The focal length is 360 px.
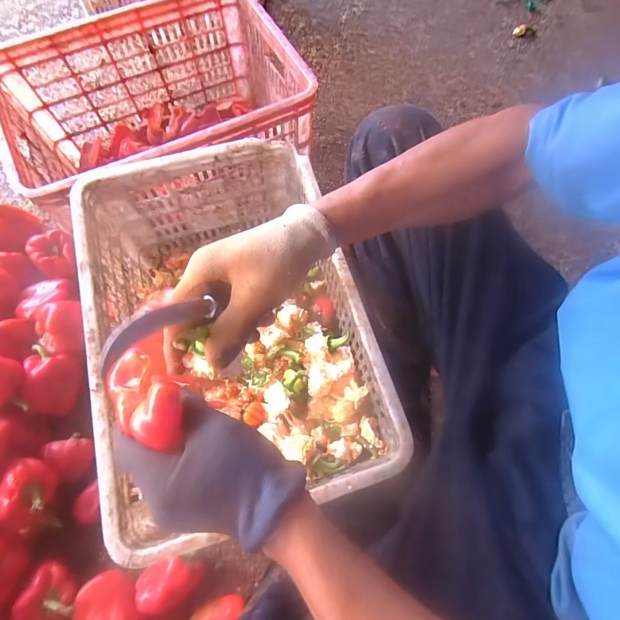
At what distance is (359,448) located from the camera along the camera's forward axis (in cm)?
49.1

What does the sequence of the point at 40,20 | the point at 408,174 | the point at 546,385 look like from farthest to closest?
1. the point at 40,20
2. the point at 546,385
3. the point at 408,174

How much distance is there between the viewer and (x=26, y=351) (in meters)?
0.655

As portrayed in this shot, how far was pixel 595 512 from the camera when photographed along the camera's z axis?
0.861 ft

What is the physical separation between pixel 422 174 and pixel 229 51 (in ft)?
2.176

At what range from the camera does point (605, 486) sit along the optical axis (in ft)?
0.841

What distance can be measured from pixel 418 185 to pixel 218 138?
15.86 inches

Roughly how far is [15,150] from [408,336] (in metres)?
0.671

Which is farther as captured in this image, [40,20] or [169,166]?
[40,20]

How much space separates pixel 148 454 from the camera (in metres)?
0.254

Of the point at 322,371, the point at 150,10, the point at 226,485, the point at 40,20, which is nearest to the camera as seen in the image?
the point at 226,485

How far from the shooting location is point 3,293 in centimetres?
65.3

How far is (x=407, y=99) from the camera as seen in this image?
0.940 meters

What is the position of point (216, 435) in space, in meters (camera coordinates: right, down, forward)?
(-0.069, 0.092, 0.262)

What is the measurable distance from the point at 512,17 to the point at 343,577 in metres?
1.036

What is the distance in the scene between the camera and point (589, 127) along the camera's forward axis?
0.855 feet

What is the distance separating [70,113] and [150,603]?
0.899 m

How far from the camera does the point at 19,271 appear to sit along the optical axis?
26.59 inches

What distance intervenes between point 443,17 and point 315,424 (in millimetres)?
1067

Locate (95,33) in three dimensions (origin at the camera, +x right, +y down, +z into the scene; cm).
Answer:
(-37.8, -48.8, 62.7)

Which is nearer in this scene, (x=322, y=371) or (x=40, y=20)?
(x=322, y=371)

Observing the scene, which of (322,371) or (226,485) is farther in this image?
(322,371)

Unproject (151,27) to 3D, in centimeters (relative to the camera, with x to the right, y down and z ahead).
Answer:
(-29.3, -52.2, 65.7)
